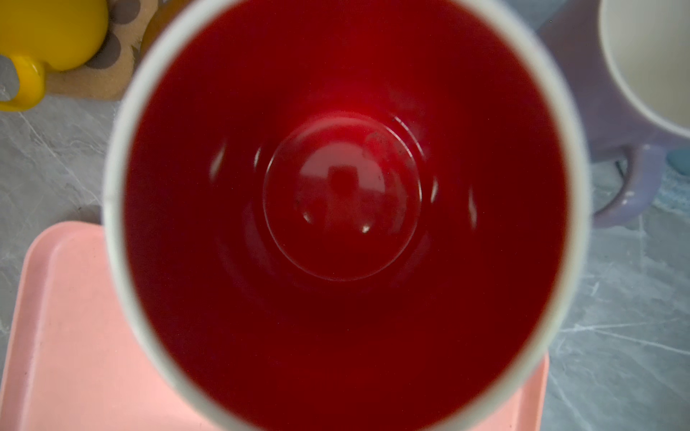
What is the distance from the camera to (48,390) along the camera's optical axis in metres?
0.18

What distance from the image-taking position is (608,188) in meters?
0.19

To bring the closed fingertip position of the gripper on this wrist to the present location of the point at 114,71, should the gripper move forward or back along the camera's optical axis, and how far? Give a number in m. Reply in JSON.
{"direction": "forward", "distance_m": 0.092}

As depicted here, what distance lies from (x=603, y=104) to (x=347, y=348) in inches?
5.51

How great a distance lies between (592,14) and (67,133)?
332mm

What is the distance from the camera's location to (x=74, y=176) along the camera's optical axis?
0.19m

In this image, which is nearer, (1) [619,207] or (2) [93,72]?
(1) [619,207]

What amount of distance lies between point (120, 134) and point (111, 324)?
0.22 meters

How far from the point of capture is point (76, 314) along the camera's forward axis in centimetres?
18.5

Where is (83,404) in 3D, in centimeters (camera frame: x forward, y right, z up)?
(18.3, -19.2, -14.0)

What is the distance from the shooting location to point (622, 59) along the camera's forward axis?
0.10 meters

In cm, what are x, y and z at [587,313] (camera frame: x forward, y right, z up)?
(18.4, 19.1, -7.4)

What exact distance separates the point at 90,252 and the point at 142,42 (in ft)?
0.51

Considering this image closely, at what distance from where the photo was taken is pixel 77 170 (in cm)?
19.1

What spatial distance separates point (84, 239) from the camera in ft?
0.61

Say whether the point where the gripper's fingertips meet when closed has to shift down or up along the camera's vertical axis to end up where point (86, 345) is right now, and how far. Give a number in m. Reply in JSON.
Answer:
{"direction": "down", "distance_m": 0.047}

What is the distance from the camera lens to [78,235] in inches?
7.29

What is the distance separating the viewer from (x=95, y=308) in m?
0.18

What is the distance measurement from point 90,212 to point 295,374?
226 millimetres

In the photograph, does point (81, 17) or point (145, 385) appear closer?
point (81, 17)

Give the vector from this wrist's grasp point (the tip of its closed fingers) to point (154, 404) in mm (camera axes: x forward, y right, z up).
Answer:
(89, -137, -89)

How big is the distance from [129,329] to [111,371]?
0.106 feet

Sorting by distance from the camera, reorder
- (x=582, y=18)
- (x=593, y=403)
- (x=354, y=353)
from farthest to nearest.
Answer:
(x=593, y=403), (x=582, y=18), (x=354, y=353)

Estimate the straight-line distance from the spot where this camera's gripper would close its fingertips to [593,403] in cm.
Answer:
23.0

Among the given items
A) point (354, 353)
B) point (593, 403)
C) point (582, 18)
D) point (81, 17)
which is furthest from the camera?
point (593, 403)

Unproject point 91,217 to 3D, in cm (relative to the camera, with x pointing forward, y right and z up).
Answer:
(19.0, -19.2, -0.7)

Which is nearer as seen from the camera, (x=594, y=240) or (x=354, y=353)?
(x=354, y=353)
